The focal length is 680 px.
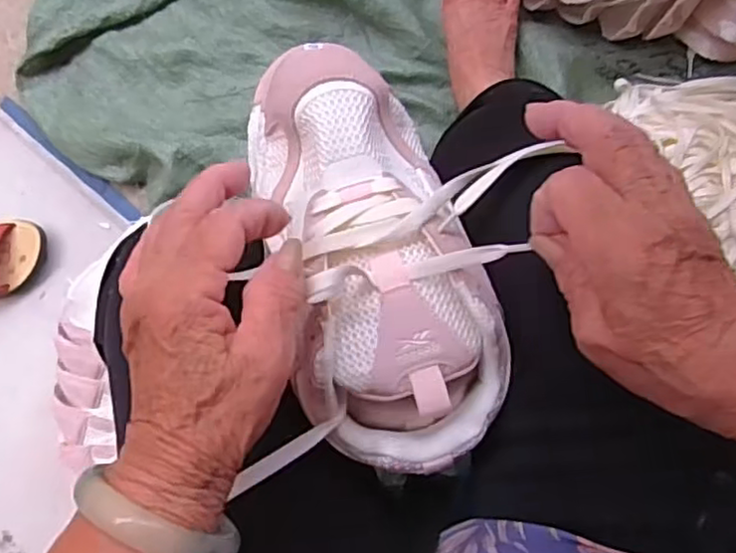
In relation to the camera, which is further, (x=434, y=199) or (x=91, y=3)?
(x=91, y=3)

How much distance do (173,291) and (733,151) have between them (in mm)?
646

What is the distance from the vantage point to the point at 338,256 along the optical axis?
33.1 centimetres

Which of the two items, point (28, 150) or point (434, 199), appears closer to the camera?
point (434, 199)

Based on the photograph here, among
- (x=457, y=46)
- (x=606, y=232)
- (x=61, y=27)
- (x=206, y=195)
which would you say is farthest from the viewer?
(x=61, y=27)

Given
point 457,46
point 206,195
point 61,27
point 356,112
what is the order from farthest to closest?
1. point 61,27
2. point 457,46
3. point 356,112
4. point 206,195

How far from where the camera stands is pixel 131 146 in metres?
0.759

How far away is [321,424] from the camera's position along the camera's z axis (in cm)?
34.9

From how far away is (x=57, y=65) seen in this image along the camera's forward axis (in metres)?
0.834

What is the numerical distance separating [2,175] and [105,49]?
0.198m

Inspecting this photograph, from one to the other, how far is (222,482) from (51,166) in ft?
2.275

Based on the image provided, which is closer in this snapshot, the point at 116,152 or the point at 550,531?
the point at 550,531

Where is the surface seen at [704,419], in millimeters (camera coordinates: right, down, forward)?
(126, 53, 253)

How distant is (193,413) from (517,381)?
186mm

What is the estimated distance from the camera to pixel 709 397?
244mm

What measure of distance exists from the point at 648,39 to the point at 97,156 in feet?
2.115

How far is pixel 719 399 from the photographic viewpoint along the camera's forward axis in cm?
24.3

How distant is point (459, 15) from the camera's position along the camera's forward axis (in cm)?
71.9

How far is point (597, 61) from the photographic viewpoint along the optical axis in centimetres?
75.5

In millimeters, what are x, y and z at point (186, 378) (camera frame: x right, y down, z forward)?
(-66, 37, 247)

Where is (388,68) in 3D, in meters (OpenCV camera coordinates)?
(0.024, -0.243, 0.787)

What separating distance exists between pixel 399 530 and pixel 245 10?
663 mm

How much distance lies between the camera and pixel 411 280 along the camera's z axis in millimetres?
330
